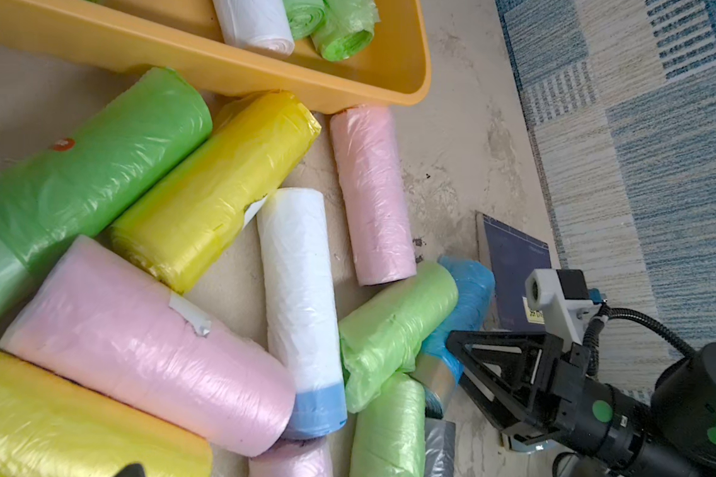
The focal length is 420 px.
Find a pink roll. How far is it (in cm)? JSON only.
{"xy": [105, 327], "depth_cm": 17.5}
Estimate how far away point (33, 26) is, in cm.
17.7
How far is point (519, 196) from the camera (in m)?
0.602
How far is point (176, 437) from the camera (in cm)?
19.7
